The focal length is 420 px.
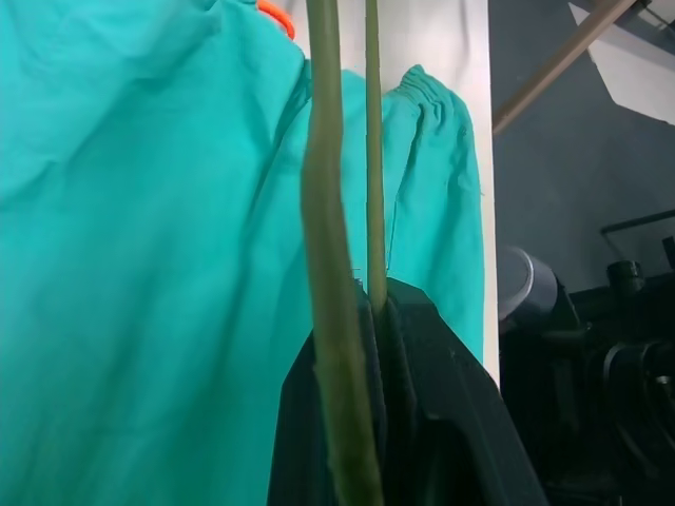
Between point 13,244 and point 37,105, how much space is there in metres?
0.048

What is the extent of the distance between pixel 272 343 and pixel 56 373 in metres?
0.068

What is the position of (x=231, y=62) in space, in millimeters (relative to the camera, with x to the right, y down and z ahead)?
(-44, -79, 170)

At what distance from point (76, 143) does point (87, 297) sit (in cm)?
5.4

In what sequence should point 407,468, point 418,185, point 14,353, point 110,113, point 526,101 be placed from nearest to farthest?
point 407,468 → point 14,353 → point 110,113 → point 418,185 → point 526,101

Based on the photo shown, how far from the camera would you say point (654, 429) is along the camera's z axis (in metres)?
0.278

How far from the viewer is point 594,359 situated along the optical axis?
0.318 metres

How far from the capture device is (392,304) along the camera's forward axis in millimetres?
76

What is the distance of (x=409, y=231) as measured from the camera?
7.44 inches

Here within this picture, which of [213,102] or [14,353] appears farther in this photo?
[213,102]

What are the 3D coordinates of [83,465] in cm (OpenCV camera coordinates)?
(-7.4, 6.1, 12.0)

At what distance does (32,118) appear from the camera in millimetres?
138

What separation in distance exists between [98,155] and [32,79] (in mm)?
32

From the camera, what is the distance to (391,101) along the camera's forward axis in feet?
0.669

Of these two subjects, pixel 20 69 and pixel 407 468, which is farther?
pixel 20 69

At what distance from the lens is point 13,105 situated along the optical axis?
0.136m

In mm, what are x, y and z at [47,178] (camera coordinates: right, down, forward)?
(-99, -26, 140)

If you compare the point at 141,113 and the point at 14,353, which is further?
the point at 141,113

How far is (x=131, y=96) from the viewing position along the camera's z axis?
6.07 inches

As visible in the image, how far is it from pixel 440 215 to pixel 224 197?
0.323ft

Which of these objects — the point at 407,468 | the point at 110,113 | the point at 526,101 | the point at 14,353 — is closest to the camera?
the point at 407,468

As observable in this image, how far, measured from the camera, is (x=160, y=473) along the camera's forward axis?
0.418ft

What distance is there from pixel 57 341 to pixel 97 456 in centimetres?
3.7
